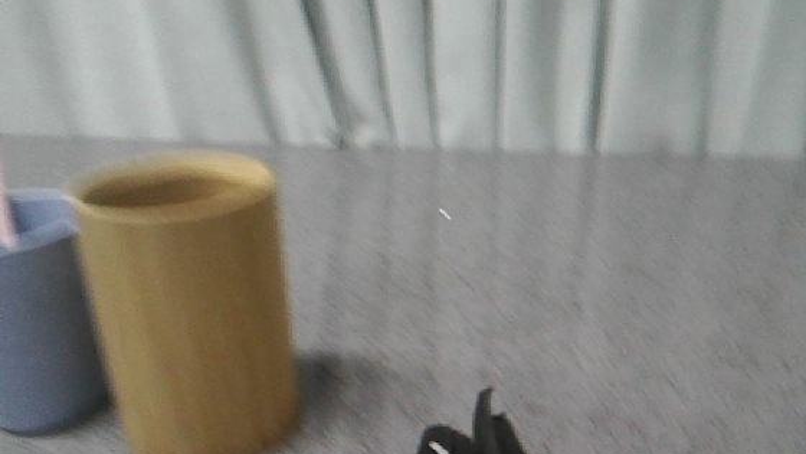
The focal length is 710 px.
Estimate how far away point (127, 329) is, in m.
0.29
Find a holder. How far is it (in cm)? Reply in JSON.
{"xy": [184, 310], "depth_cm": 28.2}
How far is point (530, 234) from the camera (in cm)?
57.0
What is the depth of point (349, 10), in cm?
74.3
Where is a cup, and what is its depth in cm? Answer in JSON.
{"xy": [41, 313], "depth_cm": 32.0}
